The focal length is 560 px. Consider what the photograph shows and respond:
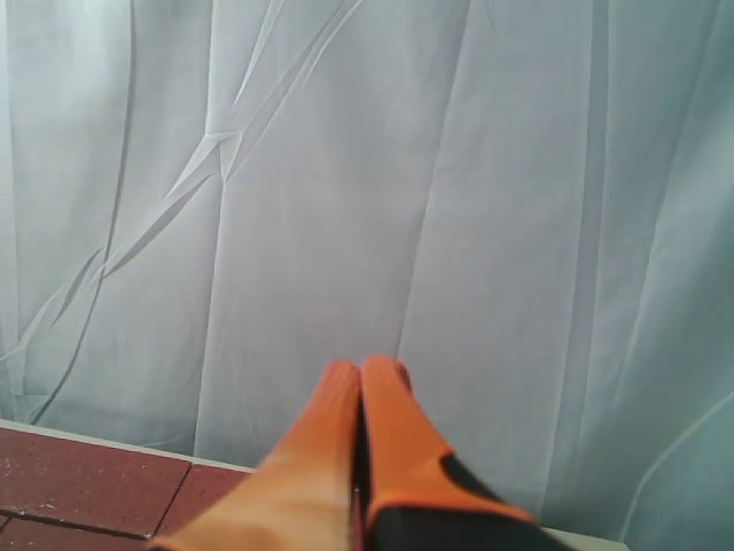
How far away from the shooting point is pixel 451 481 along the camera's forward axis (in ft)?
0.243

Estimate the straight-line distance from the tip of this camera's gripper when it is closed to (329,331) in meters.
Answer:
0.604

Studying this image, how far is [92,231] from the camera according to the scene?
709 millimetres

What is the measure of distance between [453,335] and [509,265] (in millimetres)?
112

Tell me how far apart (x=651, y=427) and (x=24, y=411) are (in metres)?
0.825

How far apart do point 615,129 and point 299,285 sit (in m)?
0.414

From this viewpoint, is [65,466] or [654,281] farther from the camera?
[654,281]

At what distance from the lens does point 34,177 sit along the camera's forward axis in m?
0.698

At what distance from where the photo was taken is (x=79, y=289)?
2.386ft

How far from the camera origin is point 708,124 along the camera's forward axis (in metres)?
0.643

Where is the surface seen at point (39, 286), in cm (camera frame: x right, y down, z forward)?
(-41.8, 4.5, 73.0)

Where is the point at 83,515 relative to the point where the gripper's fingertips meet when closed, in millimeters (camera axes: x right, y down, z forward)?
(-260, 211, 405)

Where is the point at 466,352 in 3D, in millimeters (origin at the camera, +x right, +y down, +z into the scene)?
(126, 129, 717)

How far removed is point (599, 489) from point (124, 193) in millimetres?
715

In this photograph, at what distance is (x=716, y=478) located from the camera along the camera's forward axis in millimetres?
734

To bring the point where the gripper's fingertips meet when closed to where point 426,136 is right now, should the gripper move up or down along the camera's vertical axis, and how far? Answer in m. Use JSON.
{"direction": "up", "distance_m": 0.167}

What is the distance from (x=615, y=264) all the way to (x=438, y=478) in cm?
67.4

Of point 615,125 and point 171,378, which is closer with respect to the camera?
point 615,125

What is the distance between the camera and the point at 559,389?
0.721 metres

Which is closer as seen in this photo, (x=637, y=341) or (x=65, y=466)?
(x=65, y=466)

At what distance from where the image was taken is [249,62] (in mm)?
655

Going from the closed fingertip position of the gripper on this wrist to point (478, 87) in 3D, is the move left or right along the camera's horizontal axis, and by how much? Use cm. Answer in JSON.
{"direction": "right", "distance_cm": 12.9}

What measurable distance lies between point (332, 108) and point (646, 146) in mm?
363

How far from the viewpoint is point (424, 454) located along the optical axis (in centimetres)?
8.1

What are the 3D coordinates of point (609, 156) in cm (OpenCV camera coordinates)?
(28.0, -10.9, 65.7)
